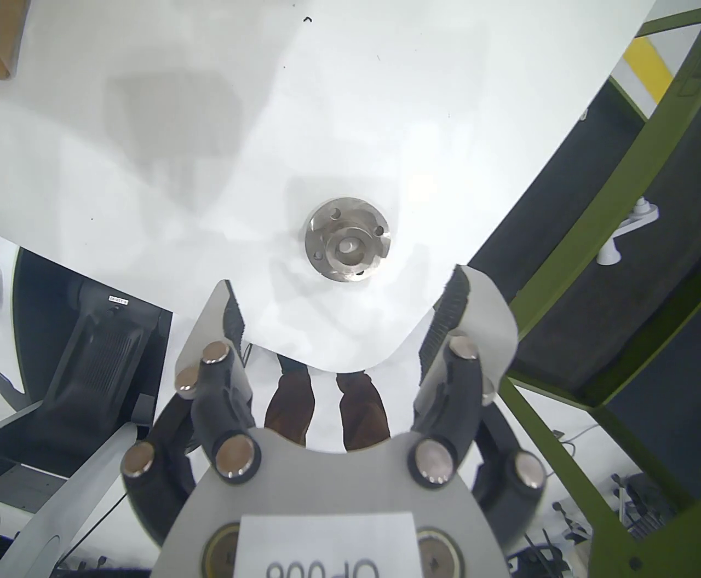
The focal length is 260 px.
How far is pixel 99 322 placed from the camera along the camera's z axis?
58.1 cm

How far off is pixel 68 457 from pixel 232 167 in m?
0.79

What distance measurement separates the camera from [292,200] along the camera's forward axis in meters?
0.17

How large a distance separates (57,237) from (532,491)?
27.6 centimetres

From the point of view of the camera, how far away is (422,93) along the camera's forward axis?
14.3 centimetres

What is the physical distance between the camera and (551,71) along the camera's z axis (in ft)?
0.45

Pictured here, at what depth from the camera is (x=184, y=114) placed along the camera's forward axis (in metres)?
0.14

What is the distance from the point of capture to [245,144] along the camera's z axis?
0.494ft

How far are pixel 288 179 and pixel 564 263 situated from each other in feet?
1.48

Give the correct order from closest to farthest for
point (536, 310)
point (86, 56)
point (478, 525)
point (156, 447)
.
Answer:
point (478, 525) → point (156, 447) → point (86, 56) → point (536, 310)

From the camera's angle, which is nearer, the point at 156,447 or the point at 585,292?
the point at 156,447

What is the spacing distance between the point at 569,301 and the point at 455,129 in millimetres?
481

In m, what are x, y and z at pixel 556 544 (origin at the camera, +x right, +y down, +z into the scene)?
(1.989, 2.381, 2.069)

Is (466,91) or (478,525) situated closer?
(478,525)

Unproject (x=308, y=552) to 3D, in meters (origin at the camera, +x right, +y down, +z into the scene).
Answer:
(-0.005, 0.049, 0.045)

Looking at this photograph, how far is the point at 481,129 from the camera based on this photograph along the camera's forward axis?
0.15 m

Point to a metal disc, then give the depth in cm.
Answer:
(348, 240), 16.5 cm

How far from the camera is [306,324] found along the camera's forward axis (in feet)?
0.68
